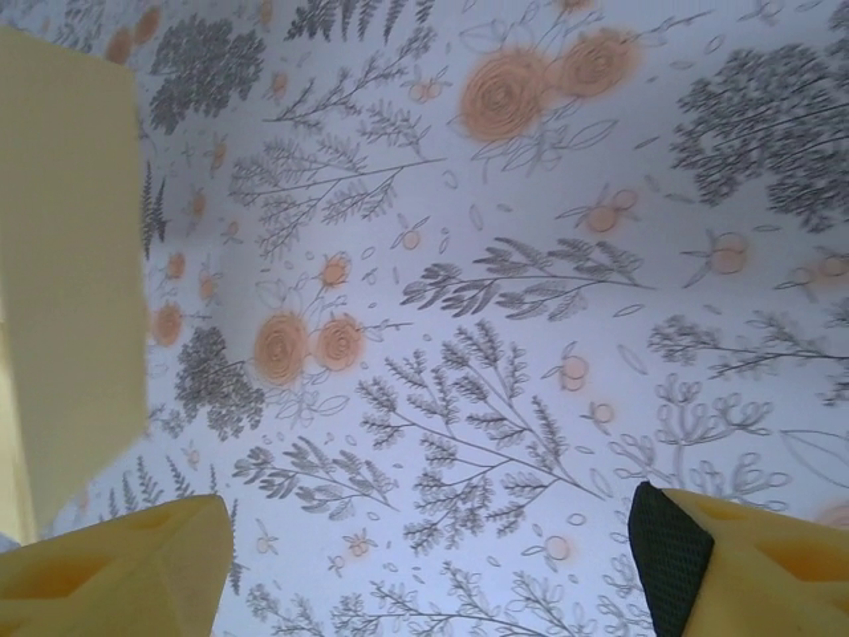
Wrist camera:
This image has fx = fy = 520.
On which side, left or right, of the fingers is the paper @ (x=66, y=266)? That's left.
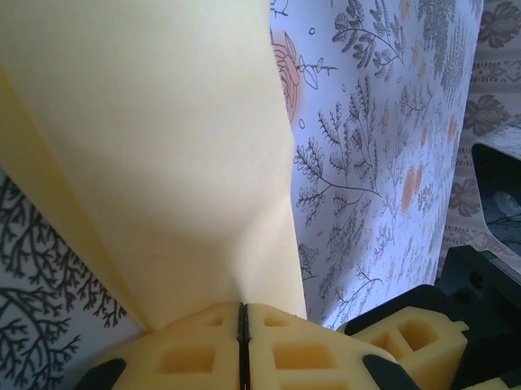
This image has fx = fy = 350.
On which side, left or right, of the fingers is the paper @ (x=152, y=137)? That's left.
